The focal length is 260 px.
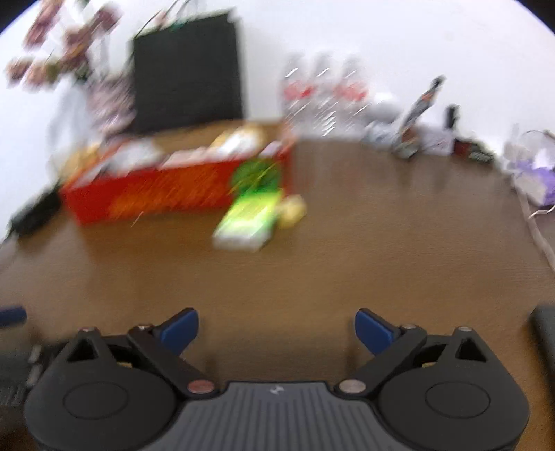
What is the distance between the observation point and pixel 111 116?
0.47 m

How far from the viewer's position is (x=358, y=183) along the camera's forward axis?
1.201ft

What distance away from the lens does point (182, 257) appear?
0.24m

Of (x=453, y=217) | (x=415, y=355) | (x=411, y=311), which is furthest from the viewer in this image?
(x=453, y=217)

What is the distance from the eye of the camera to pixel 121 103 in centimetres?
47.1

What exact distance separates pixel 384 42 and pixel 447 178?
0.39 meters

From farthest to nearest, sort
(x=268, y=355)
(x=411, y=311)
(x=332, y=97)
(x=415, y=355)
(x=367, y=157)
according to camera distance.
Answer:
1. (x=332, y=97)
2. (x=367, y=157)
3. (x=411, y=311)
4. (x=268, y=355)
5. (x=415, y=355)

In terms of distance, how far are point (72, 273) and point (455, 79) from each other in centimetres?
91.5

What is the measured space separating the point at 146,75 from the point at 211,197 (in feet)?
1.36

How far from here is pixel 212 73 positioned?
0.43 m

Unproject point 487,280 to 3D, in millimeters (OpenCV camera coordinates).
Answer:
(208, 31, 193)

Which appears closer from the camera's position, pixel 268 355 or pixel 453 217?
pixel 268 355

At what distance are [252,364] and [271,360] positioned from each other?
0.041 ft

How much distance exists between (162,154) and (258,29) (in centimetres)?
38.3

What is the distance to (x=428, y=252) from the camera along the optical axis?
233mm

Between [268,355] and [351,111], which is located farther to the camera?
[351,111]

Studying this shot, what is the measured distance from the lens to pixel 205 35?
1.243 feet

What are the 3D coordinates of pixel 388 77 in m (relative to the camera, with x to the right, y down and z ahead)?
(0.279, -0.439, 0.506)

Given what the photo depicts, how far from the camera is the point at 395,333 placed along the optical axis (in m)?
0.10

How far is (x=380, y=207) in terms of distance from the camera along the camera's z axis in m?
0.31

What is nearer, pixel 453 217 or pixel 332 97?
pixel 453 217

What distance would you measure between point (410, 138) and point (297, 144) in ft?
0.84

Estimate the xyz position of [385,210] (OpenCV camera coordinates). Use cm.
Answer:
(13.4, -4.9, 30.1)
